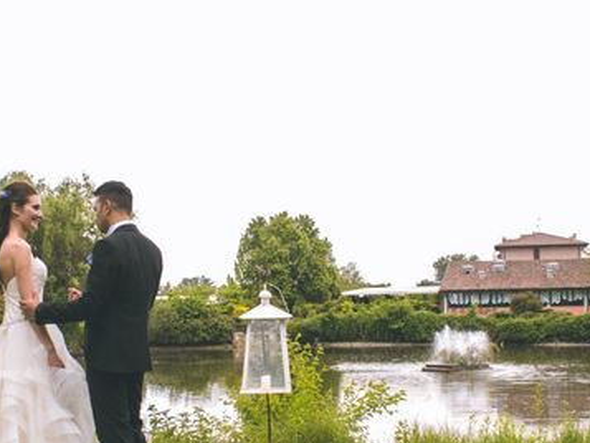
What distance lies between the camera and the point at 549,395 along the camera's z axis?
23.3 m

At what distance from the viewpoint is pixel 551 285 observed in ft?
191

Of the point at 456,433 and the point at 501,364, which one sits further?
the point at 501,364

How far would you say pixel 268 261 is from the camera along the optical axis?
58961mm

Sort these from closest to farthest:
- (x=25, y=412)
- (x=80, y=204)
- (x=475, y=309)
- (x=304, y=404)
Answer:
(x=25, y=412), (x=304, y=404), (x=80, y=204), (x=475, y=309)

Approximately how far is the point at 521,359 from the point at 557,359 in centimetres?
173

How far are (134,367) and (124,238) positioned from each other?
33.8 inches

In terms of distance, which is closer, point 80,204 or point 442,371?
point 442,371

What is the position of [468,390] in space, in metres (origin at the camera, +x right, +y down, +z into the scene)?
(5.57, 5.44, 24.98)

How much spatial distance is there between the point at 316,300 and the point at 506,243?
808 inches

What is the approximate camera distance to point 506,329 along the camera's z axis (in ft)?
156

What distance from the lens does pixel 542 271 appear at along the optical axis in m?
60.0

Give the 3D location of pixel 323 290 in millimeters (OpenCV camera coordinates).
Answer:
(2139, 5279, 59924)

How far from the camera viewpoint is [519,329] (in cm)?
4773

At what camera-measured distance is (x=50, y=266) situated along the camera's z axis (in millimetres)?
40304

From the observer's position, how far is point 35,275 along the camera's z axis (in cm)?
527

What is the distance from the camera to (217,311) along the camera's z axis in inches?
2030

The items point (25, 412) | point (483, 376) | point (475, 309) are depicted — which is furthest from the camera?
point (475, 309)

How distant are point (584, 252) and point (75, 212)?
5082 cm

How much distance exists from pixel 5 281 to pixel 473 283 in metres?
56.7

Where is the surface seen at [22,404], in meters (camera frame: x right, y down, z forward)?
(-1.75, 1.17, 4.93)

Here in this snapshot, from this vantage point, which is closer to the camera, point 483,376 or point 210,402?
point 210,402

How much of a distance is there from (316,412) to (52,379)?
3451mm
